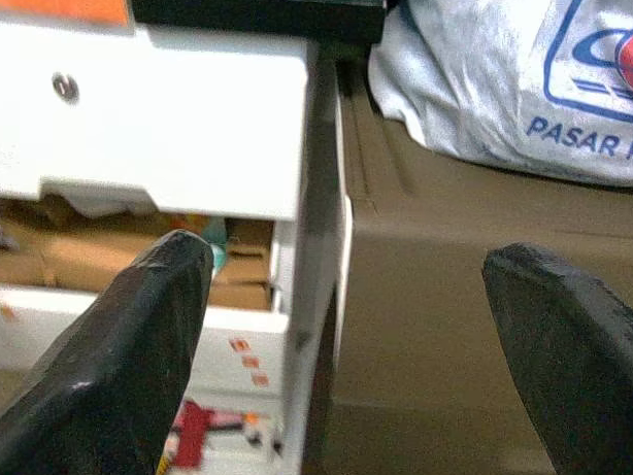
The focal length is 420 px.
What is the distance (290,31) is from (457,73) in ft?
0.455

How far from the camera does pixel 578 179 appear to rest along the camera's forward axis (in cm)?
33.5

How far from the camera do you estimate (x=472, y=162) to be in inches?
13.07

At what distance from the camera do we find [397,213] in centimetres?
24.7

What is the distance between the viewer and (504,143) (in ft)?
1.064

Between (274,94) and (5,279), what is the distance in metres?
0.399

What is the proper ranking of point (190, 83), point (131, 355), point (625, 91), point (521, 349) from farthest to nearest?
point (190, 83), point (625, 91), point (521, 349), point (131, 355)

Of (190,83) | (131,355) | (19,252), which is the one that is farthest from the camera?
(19,252)

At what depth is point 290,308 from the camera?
54.7 cm

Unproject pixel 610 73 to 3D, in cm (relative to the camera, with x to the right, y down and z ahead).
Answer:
(20.0, -11.1, 28.4)

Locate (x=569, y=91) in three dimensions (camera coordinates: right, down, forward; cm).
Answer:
(17.6, -10.2, 29.0)

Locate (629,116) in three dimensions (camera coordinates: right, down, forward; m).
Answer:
(0.228, -0.088, 0.305)

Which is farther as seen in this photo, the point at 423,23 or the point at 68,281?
the point at 68,281

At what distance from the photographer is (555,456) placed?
2.95 inches

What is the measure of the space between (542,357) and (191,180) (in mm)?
387

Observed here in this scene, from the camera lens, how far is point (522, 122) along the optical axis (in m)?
0.312

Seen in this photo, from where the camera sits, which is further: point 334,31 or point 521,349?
point 334,31

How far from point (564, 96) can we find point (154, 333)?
0.324 metres

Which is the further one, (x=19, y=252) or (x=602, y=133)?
(x=19, y=252)

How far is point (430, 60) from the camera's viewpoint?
30.8cm

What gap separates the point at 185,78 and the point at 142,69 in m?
0.036

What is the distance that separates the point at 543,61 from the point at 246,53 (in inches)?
8.91

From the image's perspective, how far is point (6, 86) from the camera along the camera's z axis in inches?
13.87
